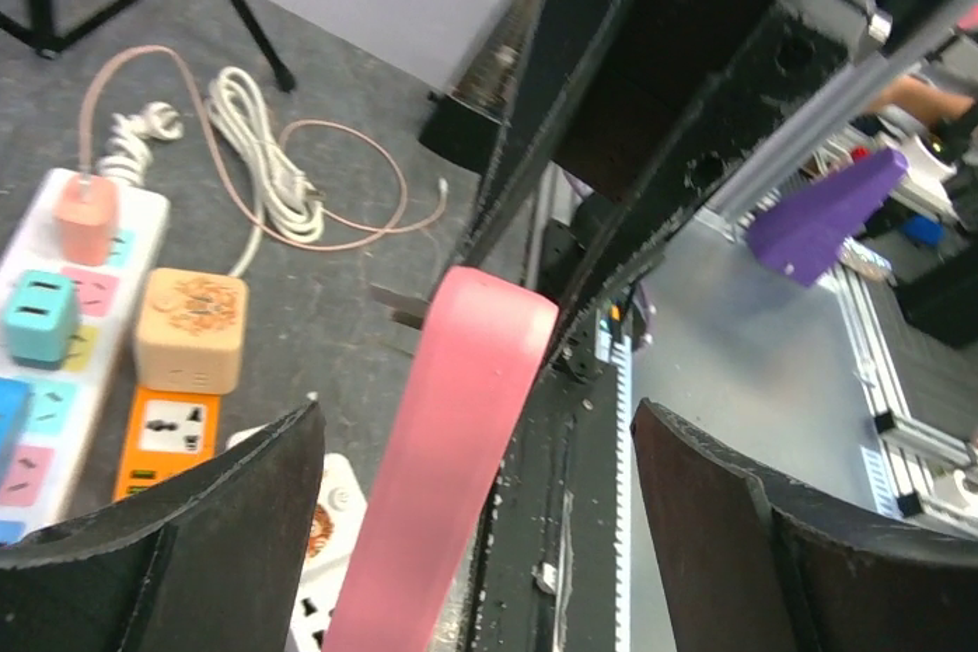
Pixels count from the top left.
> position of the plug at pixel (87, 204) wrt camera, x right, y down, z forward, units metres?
(-0.254, -0.086, 0.382)
